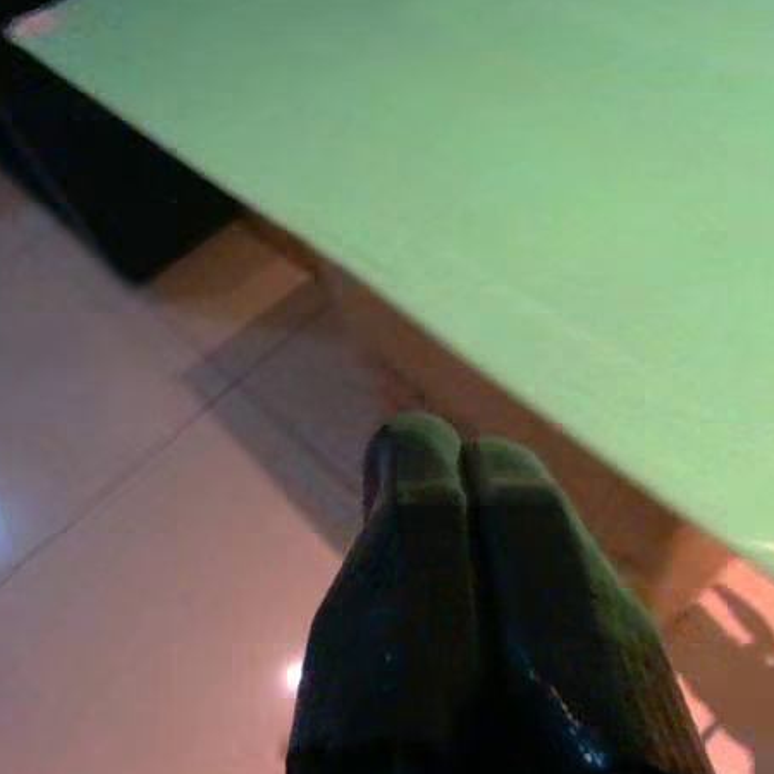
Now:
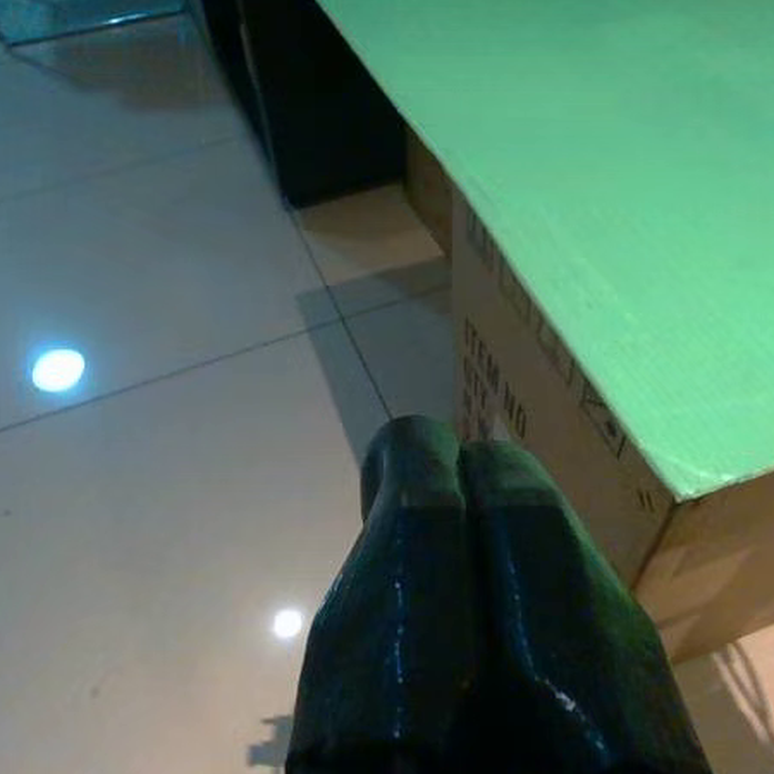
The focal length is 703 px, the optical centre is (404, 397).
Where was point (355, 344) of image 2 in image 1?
[258, 405]
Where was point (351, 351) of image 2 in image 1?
[257, 413]
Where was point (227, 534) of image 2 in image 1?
[206, 659]
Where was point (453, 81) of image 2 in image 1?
[246, 138]
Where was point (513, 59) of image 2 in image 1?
[304, 86]
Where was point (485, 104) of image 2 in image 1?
[294, 153]
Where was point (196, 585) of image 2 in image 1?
[196, 729]
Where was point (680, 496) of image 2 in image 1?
moved
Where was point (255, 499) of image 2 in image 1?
[220, 610]
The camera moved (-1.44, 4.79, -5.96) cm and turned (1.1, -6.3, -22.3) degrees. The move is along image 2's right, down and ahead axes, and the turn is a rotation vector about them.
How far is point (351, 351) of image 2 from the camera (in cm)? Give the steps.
Match in image 1: (257, 413)
Lens distortion: small
Without the rotation = (257, 413) rotated by (-1.1, 6.3, 22.3) degrees = (337, 384)
Disparity in y = 384 - 351 = 33 px
Pixels from centre = 384 - 397 = -13 px
Depth = (focal length · move down - pixels from centre · move ahead) / disparity = (703 · 4.79 - (-13) · (-5.96)) / 33 = (3367.37 - 77.48) / 33 = 3289.89 / 33 = 99.7 cm
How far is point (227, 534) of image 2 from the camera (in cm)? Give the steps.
Match in image 1: (206, 659)
Lens distortion: small
Without the rotation = (206, 659) rotated by (-1.1, 6.3, 22.3) degrees = (200, 588)
Disparity in y = 588 - 534 = 54 px
Pixels from centre = 588 - 397 = 191 px
Depth = (focal length · move down - pixels from centre · move ahead) / disparity = (703 · 4.79 - 191 · (-5.96)) / 54 = (3367.37 - (-1138.36)) / 54 = 4505.73 / 54 = 83.4 cm
